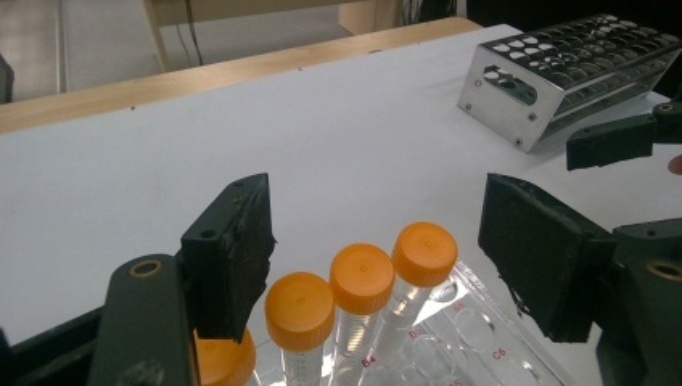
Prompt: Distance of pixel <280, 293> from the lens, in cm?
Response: 10.1

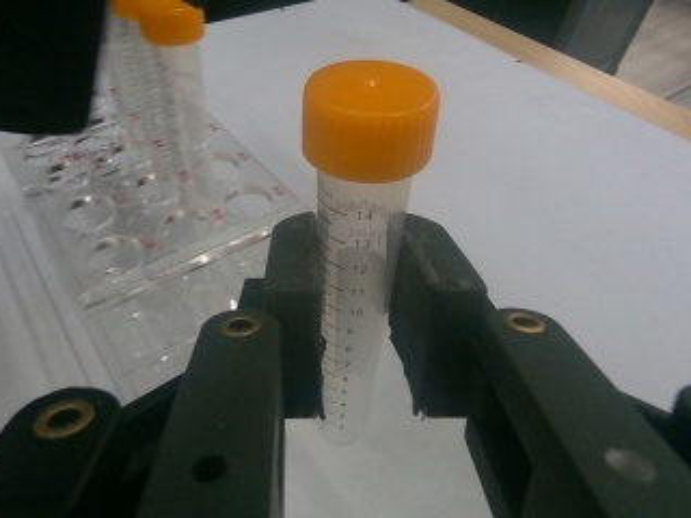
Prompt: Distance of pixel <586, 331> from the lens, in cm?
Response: 22.6

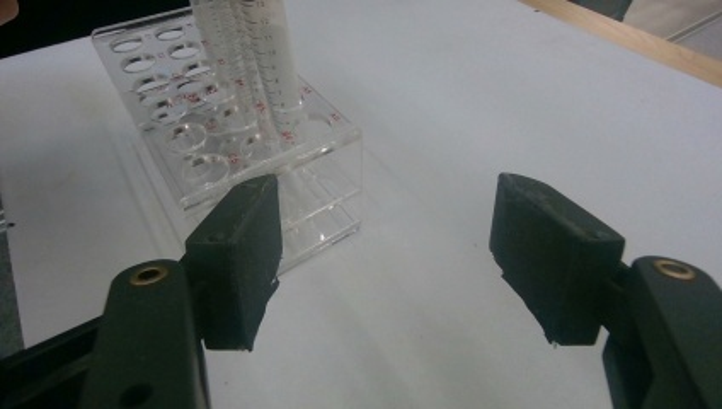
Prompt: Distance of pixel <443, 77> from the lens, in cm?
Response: 31.0

